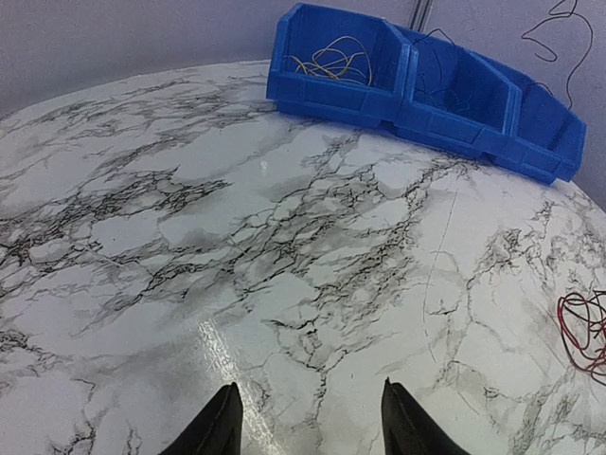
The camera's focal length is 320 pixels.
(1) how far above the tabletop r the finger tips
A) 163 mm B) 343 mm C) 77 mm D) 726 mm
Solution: C)
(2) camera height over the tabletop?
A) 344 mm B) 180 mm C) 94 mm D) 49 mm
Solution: B)
